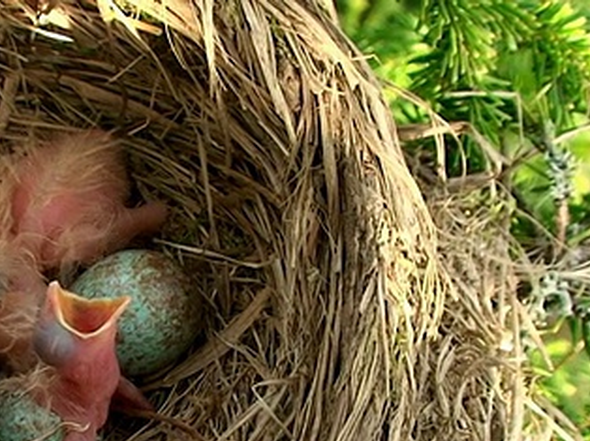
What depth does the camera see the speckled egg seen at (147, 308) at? approx. 12.8 inches
